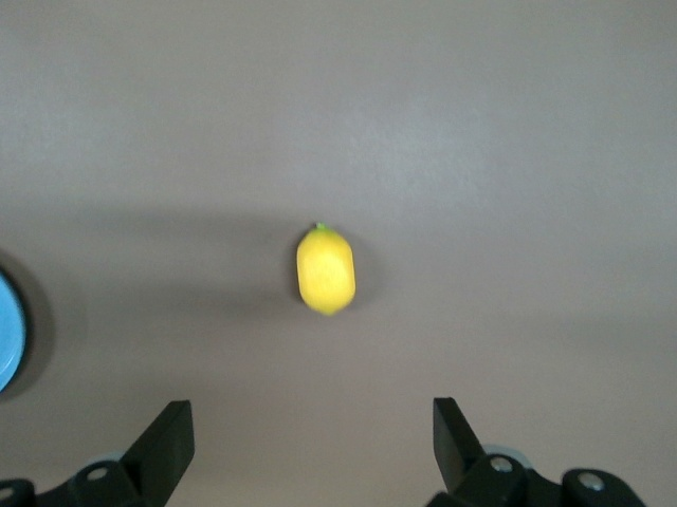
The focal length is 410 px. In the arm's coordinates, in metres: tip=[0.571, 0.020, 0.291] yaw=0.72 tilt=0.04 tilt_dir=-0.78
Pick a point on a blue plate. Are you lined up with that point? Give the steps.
Blue plate: pixel (13, 317)
Where the gripper would land: (326, 281)
Error right in the image ≈ -0.342 m
Error up in the image ≈ -0.047 m
Image right, in the arm's axes = (cos(yaw), sin(yaw)) = (cos(0.72), sin(0.72)) = (0.752, 0.659)
Image up, in the arm's axes = (-sin(yaw), cos(yaw)) = (-0.659, 0.752)
Move = error right * image right + error up * image up = -0.342 * (0.752, 0.659) + (-0.047) * (-0.659, 0.752) = (-0.226, -0.261) m
Goal = tip + move = (0.571, 0.020) + (-0.226, -0.261) = (0.345, -0.241) m
Length of the move = sqrt((-0.226)^2 + (-0.261)^2) = 0.345 m
Lined up (within 0.02 m)? 0.345 >= 0.02, so no
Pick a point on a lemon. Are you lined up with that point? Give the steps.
Lemon: pixel (325, 266)
Where the gripper would land: (326, 281)
Error right in the image ≈ -0.001 m
Error up in the image ≈ 0.014 m
Image right, in the arm's axes = (cos(yaw), sin(yaw)) = (cos(0.72), sin(0.72)) = (0.752, 0.659)
Image up, in the arm's axes = (-sin(yaw), cos(yaw)) = (-0.659, 0.752)
Move = error right * image right + error up * image up = -0.001 * (0.752, 0.659) + 0.014 * (-0.659, 0.752) = (-0.010, 0.010) m
Goal = tip + move = (0.571, 0.020) + (-0.010, 0.010) = (0.561, 0.030) m
Length of the move = sqrt((-0.010)^2 + 0.010^2) = 0.014 m
Lined up (within 0.02 m)? 0.014 < 0.02, so yes
